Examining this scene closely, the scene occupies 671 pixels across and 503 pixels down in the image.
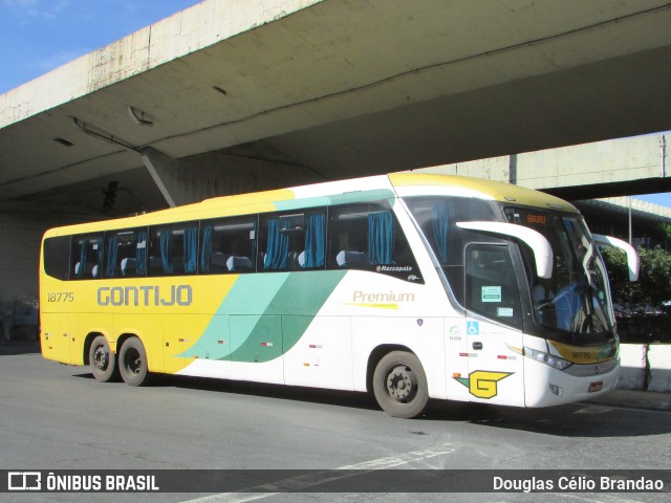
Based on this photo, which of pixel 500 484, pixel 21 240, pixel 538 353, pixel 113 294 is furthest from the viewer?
pixel 21 240

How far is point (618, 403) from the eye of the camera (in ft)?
37.1

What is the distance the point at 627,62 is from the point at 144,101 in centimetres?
1234

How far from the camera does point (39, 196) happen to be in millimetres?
31641

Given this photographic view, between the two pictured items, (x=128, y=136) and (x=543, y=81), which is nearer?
(x=543, y=81)

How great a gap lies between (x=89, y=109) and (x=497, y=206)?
1465cm

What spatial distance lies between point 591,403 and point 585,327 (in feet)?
10.9

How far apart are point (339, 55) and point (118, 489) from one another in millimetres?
11147

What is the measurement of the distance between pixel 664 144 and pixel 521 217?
47.2 feet

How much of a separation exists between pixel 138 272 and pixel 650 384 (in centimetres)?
1024

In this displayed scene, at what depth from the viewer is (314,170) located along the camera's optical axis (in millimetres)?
25125

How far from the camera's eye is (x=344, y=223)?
1045 cm

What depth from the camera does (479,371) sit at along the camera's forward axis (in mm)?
8695

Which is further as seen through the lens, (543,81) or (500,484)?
(543,81)

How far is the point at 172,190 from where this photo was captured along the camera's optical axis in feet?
72.8

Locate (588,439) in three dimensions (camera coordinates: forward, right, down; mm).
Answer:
(8367, 3164, 2351)

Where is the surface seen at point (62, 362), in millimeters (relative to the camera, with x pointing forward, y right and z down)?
(15500, -6321, 2560)

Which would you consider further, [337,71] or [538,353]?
[337,71]

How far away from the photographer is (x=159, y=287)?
13211mm

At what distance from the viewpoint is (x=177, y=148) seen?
21422mm

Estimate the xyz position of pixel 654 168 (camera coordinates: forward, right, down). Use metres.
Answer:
(20.94, 9.98, -2.61)

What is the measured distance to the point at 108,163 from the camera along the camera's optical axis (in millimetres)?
24047

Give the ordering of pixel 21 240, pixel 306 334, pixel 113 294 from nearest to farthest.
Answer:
1. pixel 306 334
2. pixel 113 294
3. pixel 21 240
